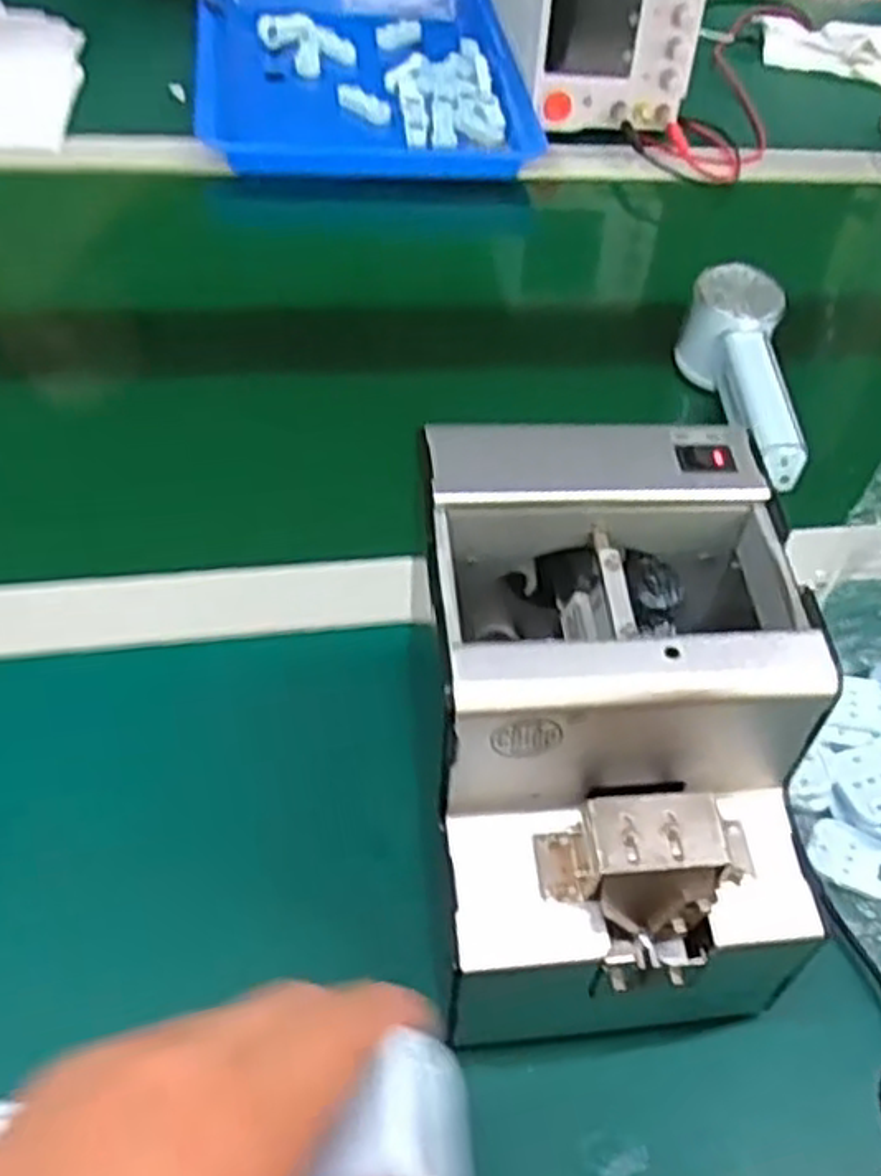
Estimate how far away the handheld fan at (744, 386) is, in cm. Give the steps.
Edges: (745, 263), (779, 493)
Physical size ≈ 14.1 cm
Size in the image = √((779 - 745)² + (493 - 263)²) = 232 px
Focal length ≈ 1030 px
Distance from the camera = focal length · physical size / size in the image = 1030 · 14.1 / 232 = 62.6 cm
